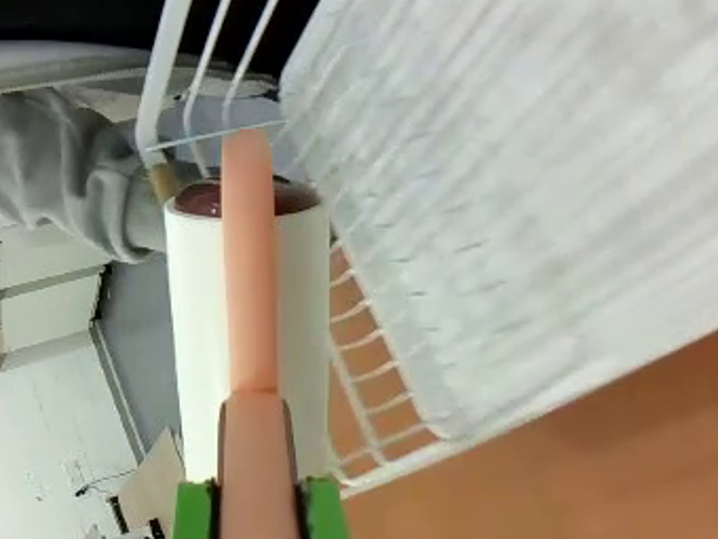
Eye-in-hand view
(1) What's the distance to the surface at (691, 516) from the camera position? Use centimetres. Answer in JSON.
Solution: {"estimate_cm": 42.6}
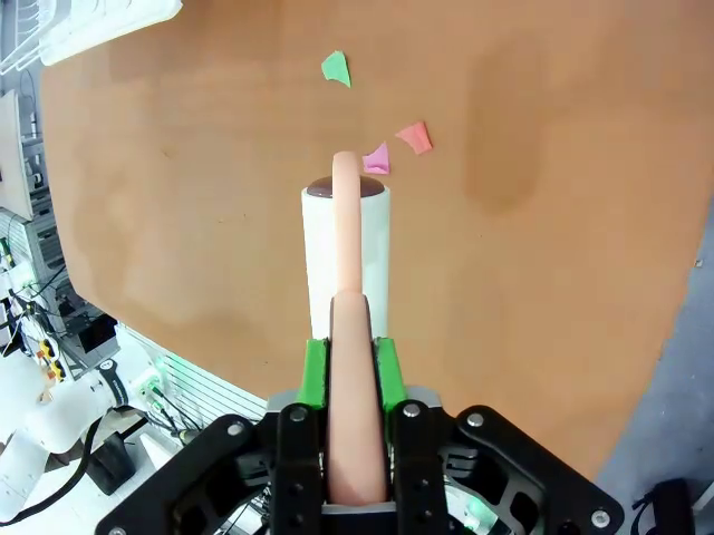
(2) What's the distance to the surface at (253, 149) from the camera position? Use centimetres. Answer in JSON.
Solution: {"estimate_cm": 43.5}
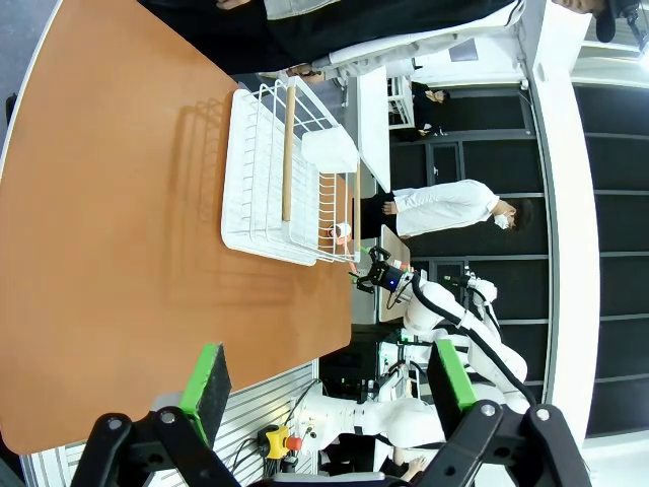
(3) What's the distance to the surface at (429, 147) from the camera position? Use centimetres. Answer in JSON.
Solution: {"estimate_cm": 394.6}
